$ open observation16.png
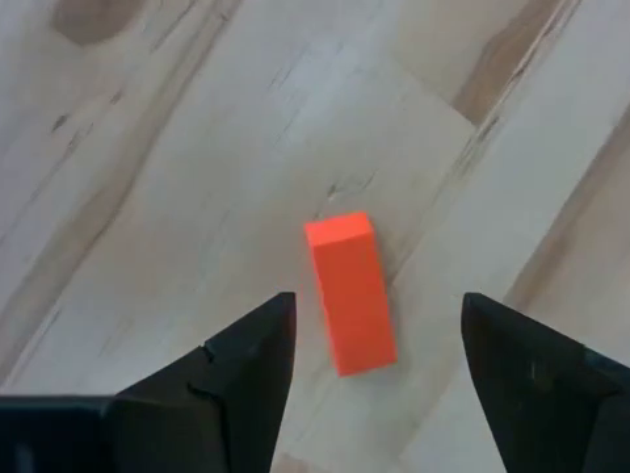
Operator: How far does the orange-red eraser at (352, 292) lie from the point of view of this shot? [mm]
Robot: approx. 133 mm
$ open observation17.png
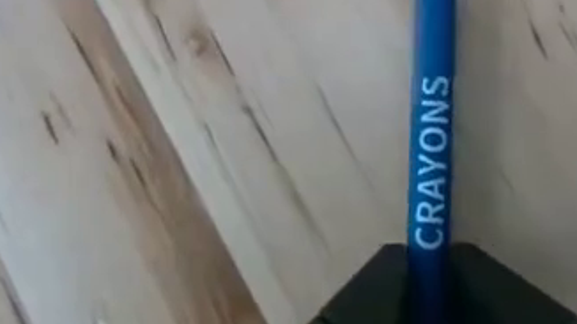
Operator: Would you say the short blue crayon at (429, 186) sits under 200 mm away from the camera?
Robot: yes
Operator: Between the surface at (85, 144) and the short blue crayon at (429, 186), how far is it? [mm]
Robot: approx. 61 mm
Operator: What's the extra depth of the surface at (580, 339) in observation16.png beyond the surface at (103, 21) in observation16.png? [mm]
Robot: approx. 33 mm
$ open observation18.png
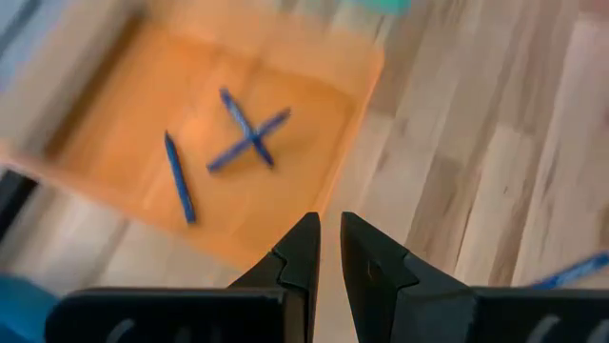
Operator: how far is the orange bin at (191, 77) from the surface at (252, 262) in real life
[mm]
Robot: approx. 186 mm
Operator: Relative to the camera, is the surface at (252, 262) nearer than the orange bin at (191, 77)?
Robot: yes
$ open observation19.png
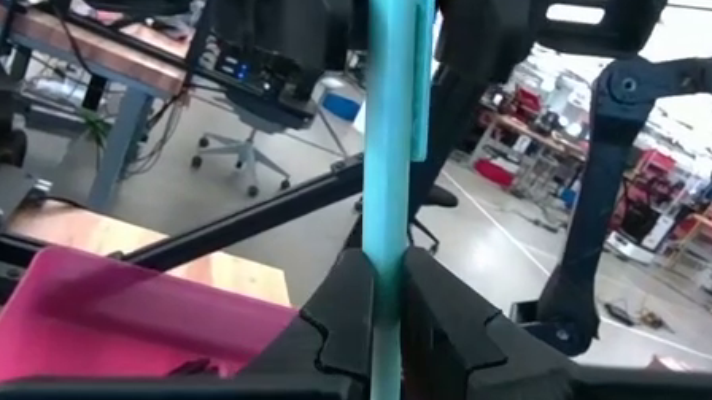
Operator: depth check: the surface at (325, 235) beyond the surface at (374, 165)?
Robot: yes
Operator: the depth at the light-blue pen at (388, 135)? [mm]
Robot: approx. 97 mm
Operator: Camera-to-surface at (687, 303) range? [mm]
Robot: approx. 4452 mm
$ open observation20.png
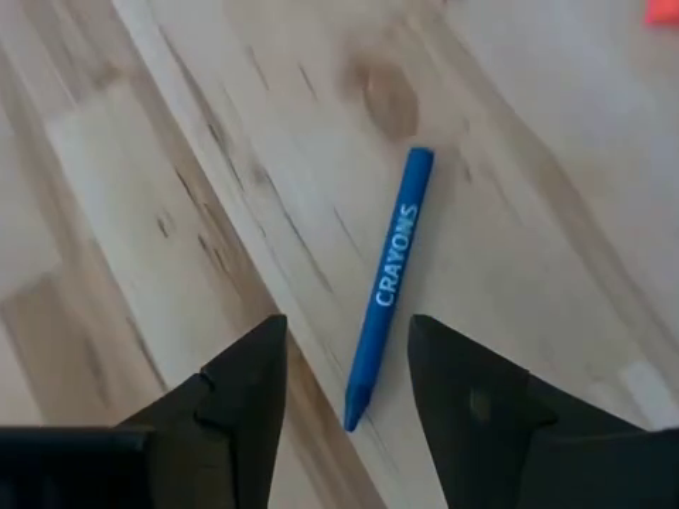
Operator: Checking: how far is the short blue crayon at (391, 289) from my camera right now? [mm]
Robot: approx. 140 mm
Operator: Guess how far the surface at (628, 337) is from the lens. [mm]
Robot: approx. 139 mm
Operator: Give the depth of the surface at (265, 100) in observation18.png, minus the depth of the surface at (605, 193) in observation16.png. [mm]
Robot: 142 mm
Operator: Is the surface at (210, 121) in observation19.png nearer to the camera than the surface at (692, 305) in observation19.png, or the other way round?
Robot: the surface at (210, 121) in observation19.png
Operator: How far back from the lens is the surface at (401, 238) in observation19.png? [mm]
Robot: approx. 99 mm
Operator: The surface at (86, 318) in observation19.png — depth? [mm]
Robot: approx. 418 mm
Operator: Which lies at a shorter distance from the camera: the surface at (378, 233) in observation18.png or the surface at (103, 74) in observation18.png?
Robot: the surface at (378, 233) in observation18.png
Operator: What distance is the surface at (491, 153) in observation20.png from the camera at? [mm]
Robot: approx. 149 mm
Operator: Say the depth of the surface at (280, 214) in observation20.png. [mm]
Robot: approx. 151 mm
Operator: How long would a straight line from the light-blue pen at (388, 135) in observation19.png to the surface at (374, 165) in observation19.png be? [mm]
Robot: approx. 6 mm
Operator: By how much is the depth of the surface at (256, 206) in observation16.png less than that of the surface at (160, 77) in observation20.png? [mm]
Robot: 27 mm
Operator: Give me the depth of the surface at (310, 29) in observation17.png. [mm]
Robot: approx. 98 mm
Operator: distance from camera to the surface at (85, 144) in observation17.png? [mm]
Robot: approx. 108 mm
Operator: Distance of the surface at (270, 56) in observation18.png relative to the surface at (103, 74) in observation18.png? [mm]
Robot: approx. 165 mm
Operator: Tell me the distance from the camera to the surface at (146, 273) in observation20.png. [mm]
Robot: approx. 152 mm
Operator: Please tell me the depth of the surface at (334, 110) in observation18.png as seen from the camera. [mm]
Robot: approx. 287 mm
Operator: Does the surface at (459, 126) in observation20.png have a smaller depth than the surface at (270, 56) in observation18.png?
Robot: yes
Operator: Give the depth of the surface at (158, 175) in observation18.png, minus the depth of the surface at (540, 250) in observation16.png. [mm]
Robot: 128 mm
